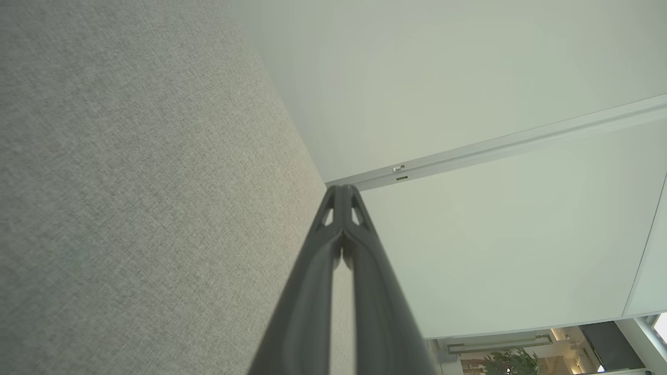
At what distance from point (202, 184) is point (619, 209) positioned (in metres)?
1.12

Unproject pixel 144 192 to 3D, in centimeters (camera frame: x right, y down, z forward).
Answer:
(-12.3, 0.9, 16.2)

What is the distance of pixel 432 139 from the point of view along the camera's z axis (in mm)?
711

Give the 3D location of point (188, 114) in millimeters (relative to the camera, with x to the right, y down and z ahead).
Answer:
(-121, -53, 212)

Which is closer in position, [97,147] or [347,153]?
[97,147]

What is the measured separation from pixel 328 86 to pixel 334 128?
0.12 metres

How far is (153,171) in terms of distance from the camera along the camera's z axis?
0.17 m

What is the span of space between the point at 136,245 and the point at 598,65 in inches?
33.89

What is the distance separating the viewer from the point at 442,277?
1003 millimetres

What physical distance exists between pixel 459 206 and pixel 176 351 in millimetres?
837

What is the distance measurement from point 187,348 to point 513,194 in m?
0.89

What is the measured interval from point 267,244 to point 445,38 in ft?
1.97

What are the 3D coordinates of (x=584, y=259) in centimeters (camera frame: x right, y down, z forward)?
(89.9, 29.4, 87.0)

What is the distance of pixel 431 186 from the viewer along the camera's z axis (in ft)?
2.61

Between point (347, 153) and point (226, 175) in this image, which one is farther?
point (347, 153)

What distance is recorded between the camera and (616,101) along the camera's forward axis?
57.0 cm

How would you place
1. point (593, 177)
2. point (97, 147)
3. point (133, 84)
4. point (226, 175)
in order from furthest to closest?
point (593, 177) > point (226, 175) > point (133, 84) > point (97, 147)

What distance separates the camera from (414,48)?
0.60 meters

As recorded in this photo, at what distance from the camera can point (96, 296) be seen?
0.415ft

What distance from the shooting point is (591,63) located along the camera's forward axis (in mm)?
540

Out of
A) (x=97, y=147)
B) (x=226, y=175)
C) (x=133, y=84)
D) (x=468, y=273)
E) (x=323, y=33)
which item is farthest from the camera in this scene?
(x=468, y=273)

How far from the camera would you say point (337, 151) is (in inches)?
30.20

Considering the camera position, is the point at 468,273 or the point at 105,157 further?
the point at 468,273
